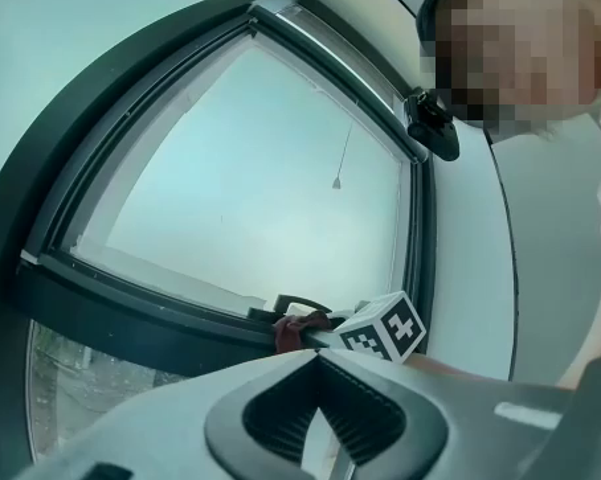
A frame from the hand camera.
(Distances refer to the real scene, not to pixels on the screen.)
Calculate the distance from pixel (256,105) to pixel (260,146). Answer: 0.130 metres
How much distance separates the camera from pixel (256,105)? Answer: 0.468 metres
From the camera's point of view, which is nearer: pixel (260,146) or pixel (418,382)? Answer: pixel (418,382)
